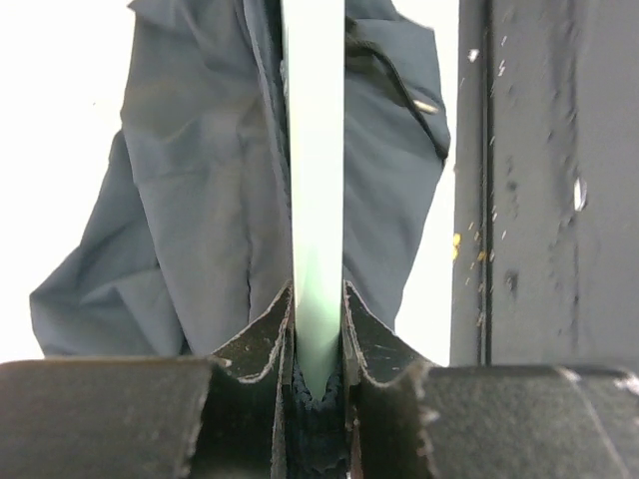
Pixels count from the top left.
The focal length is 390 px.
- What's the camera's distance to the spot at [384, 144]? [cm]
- about 27.9 cm
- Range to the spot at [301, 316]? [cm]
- about 10.3 cm
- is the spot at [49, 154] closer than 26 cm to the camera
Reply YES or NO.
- NO
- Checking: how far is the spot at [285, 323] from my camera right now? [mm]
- about 101 mm
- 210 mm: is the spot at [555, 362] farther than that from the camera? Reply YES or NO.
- YES
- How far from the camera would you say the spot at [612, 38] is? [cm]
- about 30.0 cm
